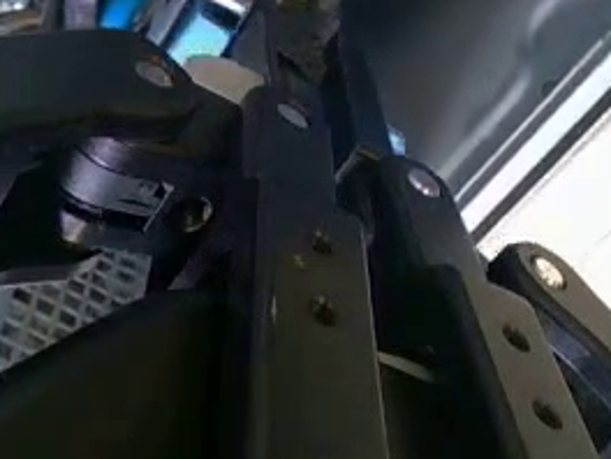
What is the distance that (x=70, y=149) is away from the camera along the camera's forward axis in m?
0.10

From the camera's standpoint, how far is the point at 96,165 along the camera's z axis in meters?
0.10

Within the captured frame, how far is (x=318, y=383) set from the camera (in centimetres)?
7.7

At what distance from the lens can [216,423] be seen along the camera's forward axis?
0.08 meters

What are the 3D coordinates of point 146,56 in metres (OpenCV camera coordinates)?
(-0.019, -0.021, 0.109)

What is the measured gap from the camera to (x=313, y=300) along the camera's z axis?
0.09m

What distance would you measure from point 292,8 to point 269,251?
6.7cm

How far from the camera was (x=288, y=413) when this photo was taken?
72mm

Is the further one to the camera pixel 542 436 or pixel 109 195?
pixel 109 195

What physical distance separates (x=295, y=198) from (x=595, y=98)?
9.3cm

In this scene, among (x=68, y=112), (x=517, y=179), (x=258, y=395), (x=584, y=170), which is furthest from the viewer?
(x=584, y=170)

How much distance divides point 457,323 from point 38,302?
0.506 feet

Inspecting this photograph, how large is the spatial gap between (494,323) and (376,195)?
0.03 m

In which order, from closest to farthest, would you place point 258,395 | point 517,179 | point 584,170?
point 258,395 < point 517,179 < point 584,170

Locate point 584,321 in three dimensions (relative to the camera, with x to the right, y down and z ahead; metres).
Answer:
(0.032, 0.010, 0.110)

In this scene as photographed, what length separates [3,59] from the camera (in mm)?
95

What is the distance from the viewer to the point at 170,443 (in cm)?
7.4

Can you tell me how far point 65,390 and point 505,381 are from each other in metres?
0.04

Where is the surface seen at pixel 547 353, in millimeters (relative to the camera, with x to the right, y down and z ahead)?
(24, 12, 94)

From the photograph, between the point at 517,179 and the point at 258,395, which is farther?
the point at 517,179

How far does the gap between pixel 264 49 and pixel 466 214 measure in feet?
0.23

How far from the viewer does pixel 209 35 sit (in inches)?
6.80

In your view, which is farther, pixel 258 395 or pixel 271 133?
pixel 271 133
